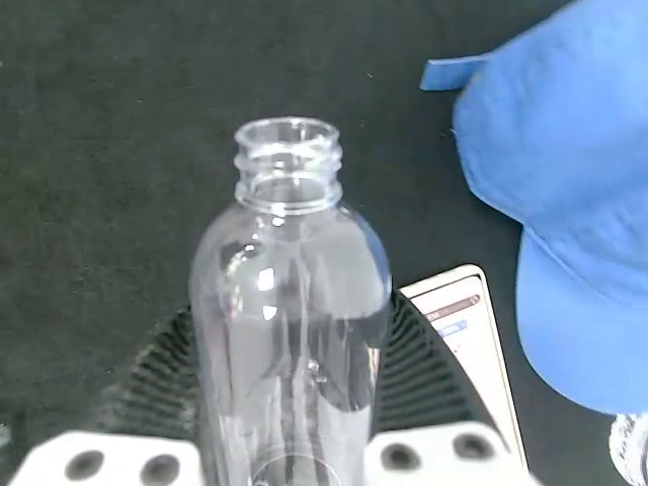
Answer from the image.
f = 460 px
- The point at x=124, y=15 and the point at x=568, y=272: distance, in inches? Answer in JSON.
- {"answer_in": 9.8}
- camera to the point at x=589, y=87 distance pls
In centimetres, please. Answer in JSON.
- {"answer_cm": 18.7}
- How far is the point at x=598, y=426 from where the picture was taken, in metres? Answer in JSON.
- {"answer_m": 0.287}
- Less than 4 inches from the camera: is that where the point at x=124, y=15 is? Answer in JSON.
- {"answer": false}
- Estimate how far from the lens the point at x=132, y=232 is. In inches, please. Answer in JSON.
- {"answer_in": 8.5}
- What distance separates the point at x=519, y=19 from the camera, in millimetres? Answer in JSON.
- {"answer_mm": 269}
